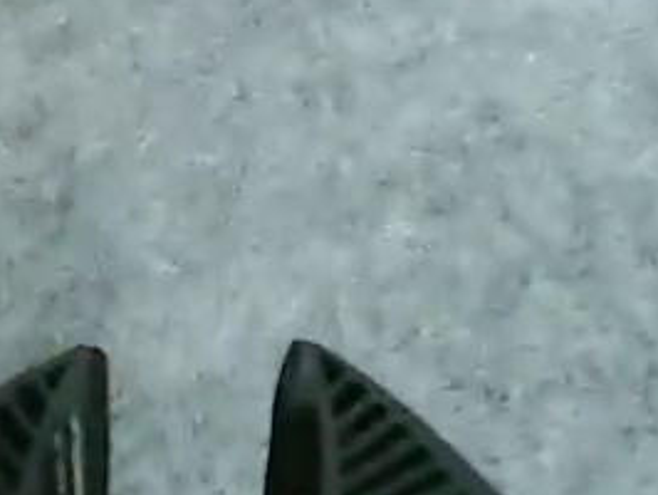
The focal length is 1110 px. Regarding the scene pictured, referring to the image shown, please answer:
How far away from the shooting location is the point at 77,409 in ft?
0.378

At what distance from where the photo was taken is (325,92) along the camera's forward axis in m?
0.214

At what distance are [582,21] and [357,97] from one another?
48 millimetres

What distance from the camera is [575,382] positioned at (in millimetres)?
193

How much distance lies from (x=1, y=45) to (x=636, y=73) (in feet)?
0.404

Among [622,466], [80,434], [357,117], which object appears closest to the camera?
[80,434]

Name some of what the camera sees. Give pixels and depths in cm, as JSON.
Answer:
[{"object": "desk", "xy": [552, 70], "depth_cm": 21.9}]

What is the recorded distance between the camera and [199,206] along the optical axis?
20.2 centimetres

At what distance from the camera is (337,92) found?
0.214 metres

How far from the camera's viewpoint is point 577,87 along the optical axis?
0.218 metres

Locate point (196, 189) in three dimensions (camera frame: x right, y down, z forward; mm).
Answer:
(-24, -11, 203)

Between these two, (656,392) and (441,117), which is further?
(441,117)

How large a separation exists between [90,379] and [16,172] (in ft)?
0.304

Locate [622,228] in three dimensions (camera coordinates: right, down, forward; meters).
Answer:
(0.051, -0.004, 0.205)

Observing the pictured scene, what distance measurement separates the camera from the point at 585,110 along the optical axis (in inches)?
8.50

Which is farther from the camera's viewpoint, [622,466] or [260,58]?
[260,58]

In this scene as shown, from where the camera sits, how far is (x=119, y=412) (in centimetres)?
18.5

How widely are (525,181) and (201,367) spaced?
0.068 meters
